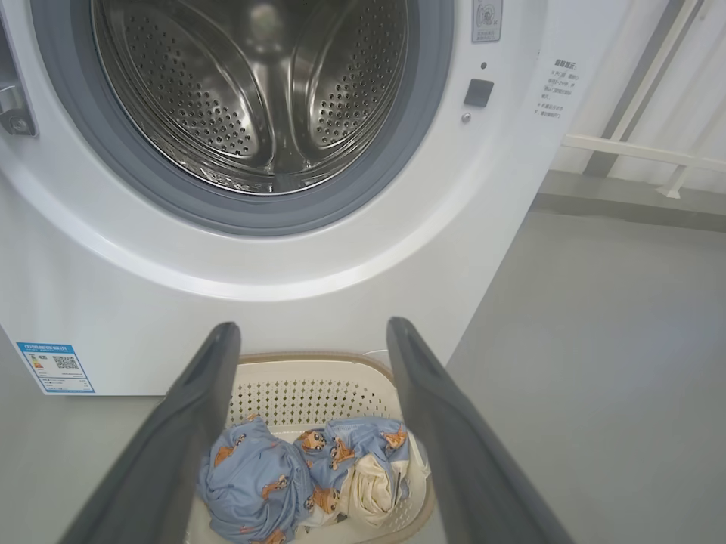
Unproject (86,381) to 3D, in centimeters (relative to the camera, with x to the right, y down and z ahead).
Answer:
(-36.2, 14.6, 45.2)

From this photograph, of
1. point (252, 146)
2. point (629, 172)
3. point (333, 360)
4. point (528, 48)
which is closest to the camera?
point (528, 48)

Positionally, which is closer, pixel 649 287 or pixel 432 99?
pixel 432 99

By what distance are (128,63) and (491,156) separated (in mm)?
342

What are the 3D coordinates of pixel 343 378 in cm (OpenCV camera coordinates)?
(-2.6, 14.6, 51.2)

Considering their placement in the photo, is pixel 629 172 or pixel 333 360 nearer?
pixel 333 360

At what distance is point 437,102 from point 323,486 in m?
0.43

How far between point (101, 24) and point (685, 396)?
41.00 inches

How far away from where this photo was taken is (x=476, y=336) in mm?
769

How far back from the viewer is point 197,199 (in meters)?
0.35

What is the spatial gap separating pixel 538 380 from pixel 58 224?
2.487ft

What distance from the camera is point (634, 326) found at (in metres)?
0.90

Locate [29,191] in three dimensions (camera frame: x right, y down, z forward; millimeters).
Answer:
(-284, -69, 283)

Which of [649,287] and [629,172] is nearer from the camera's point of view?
[649,287]

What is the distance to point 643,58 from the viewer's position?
1145mm

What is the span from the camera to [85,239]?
333 millimetres

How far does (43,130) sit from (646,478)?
87.1cm

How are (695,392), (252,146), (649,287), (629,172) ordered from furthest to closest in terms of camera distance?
(629,172) > (649,287) > (695,392) > (252,146)

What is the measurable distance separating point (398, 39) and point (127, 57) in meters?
0.23

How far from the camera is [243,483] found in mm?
386

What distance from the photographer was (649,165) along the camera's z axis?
1.41 m

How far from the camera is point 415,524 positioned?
0.35 meters

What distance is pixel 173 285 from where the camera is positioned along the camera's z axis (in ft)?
1.27
